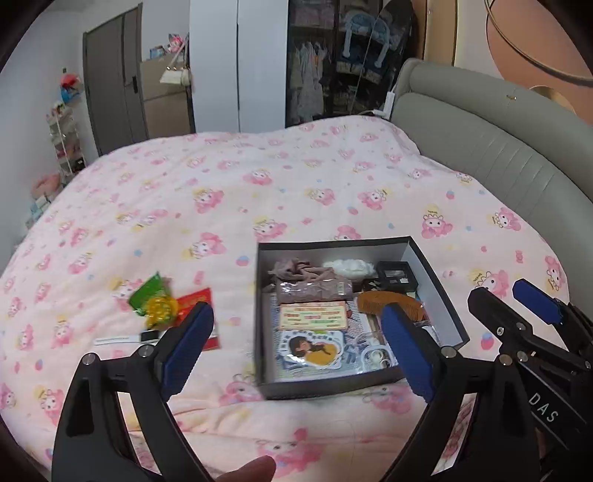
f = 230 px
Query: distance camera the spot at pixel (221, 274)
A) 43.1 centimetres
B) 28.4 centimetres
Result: A)
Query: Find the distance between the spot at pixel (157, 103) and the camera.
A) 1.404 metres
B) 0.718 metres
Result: A)
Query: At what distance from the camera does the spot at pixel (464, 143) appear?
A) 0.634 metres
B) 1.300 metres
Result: A)
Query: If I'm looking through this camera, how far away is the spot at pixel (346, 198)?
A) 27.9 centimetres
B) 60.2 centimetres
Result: B)
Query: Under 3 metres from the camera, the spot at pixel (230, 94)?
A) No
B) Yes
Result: B)
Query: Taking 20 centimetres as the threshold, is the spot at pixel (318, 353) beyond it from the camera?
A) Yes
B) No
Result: A)
